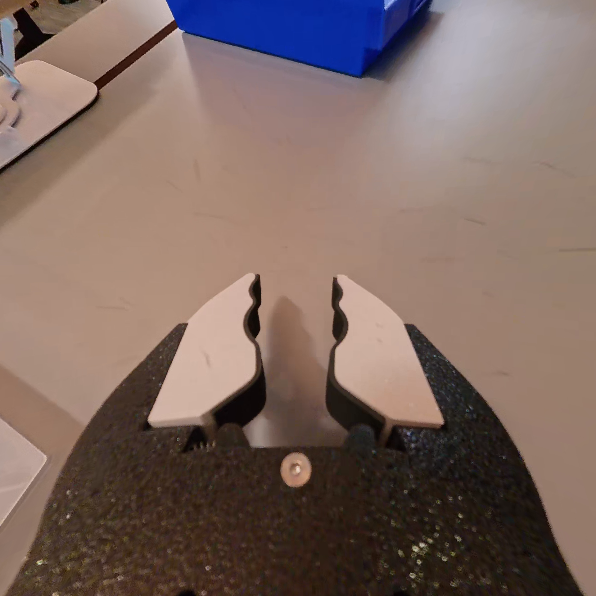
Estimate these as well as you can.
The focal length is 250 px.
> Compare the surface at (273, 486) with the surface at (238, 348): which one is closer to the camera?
the surface at (273, 486)
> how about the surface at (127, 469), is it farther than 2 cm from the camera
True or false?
true
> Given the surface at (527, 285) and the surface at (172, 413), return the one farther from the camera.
the surface at (527, 285)
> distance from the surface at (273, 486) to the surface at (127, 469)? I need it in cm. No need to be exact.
3 cm
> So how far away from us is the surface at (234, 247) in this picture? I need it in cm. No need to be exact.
19 cm
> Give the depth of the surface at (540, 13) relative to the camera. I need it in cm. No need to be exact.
26 cm
